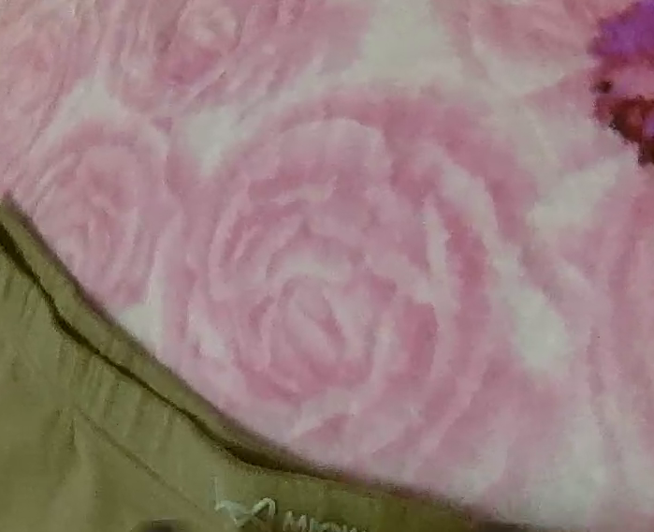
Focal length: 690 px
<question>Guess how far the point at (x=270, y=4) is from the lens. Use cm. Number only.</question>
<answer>23.8</answer>
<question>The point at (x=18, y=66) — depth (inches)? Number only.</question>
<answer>14.4</answer>
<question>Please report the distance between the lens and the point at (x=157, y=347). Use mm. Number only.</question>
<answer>232</answer>
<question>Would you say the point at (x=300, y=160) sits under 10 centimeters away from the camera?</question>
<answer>No</answer>
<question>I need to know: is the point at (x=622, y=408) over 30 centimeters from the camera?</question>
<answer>No</answer>
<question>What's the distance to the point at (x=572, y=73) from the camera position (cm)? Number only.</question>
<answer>16.3</answer>
